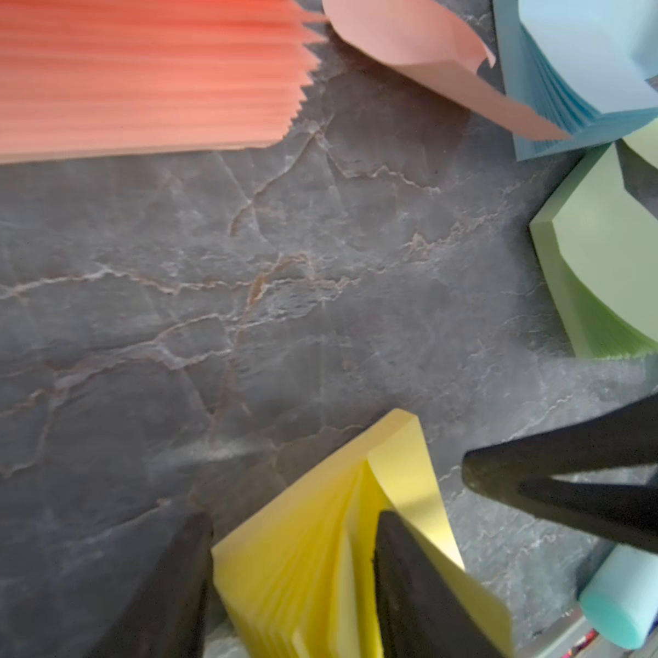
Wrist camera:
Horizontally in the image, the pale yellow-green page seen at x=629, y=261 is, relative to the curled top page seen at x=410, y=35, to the right.
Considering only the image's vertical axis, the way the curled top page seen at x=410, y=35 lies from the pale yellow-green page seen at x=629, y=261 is up.
